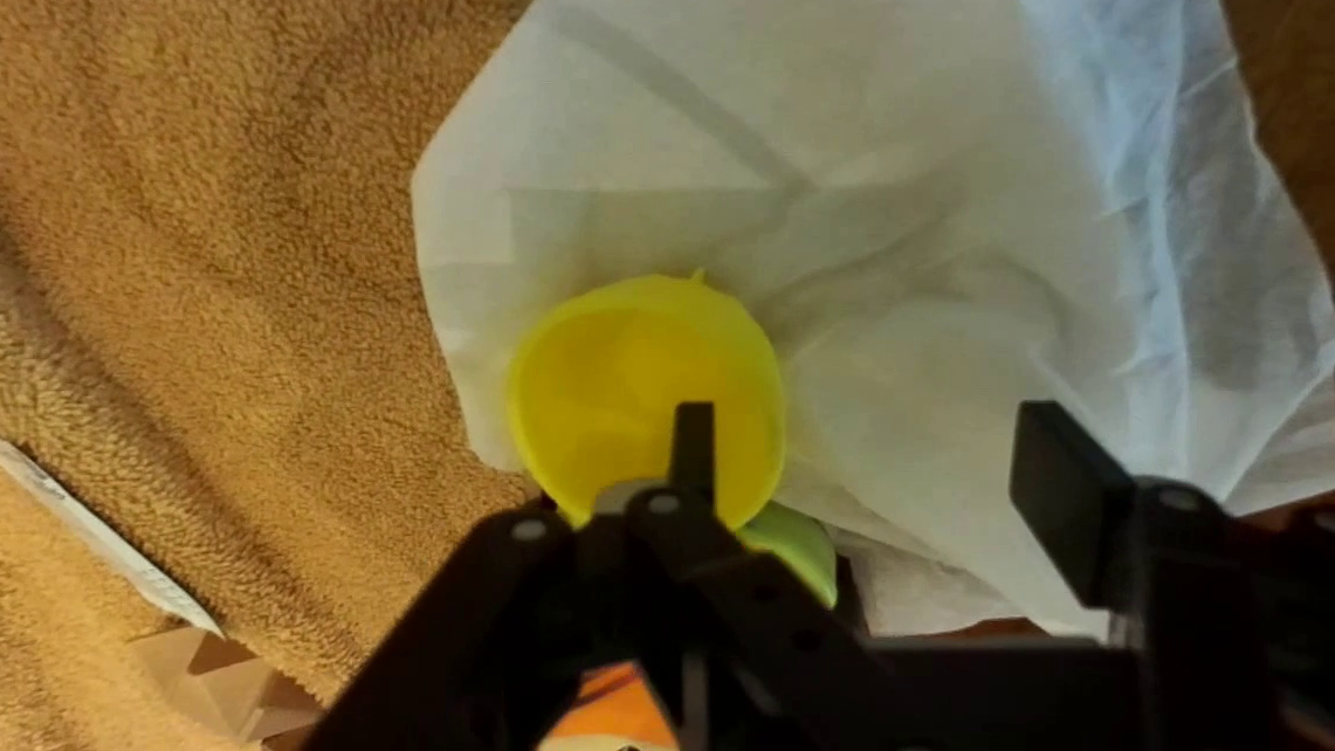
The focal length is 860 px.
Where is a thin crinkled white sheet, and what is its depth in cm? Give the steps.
Position in the image: (895, 236)
Edge pixels: (420, 271), (1326, 271)
Apparent span = 1326 − 420 = 906 px
Physical span ≈ 18.5 cm
Depth = focal length × physical span ÷ apparent span = 860 × 18.5 ÷ 906 = 17.6 cm
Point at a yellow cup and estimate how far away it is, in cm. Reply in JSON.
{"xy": [639, 366], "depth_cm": 17.7}
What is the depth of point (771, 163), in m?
0.174
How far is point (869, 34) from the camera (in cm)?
15.4
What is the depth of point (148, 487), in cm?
23.2
